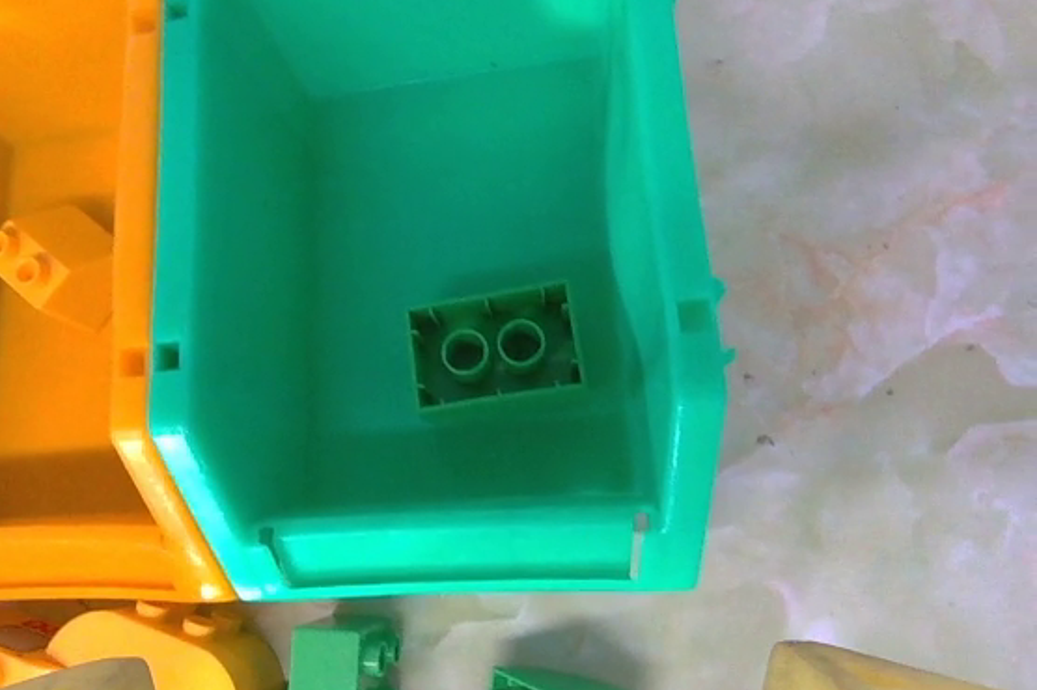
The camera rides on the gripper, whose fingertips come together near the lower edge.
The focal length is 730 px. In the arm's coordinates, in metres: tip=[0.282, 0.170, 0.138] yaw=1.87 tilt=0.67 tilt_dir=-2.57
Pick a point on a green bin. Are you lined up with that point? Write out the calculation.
Green bin: at (217, 235)
Where the gripper would land if lowered straight down: (547, 609)
Offset right in the image: about -0.069 m
Offset up in the image: about 0.094 m
Image right, in the arm's axes = (cos(yaw), sin(yaw)) = (cos(1.87), sin(1.87)) = (-0.295, 0.956)
Image up, in the arm's axes = (-sin(yaw), cos(yaw)) = (-0.956, -0.295)
Move = offset right * image right + offset up * image up = -0.069 * (-0.295, 0.956) + 0.094 * (-0.956, -0.295) = (-0.070, -0.094) m
Target = tip + move = (0.282, 0.170) + (-0.070, -0.094) = (0.212, 0.076) m
Length of the move = sqrt((-0.070)^2 + (-0.094)^2) = 0.117 m
Lined up (within 0.02 m)? 0.117 >= 0.02, so no
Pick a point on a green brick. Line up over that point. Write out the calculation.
Green brick: at (491, 345)
Where the gripper would land if lowered straight down: (547, 609)
Offset right in the image: about -0.011 m
Offset up in the image: about 0.076 m
Image right, in the arm's axes = (cos(yaw), sin(yaw)) = (cos(1.87), sin(1.87)) = (-0.295, 0.956)
Image up, in the arm's axes = (-sin(yaw), cos(yaw)) = (-0.956, -0.295)
Move = offset right * image right + offset up * image up = -0.011 * (-0.295, 0.956) + 0.076 * (-0.956, -0.295) = (-0.069, -0.033) m
Target = tip + move = (0.282, 0.170) + (-0.069, -0.033) = (0.213, 0.137) m
Length of the move = sqrt((-0.069)^2 + (-0.033)^2) = 0.076 m
Already lined up (within 0.02 m)? 0.076 >= 0.02, so no
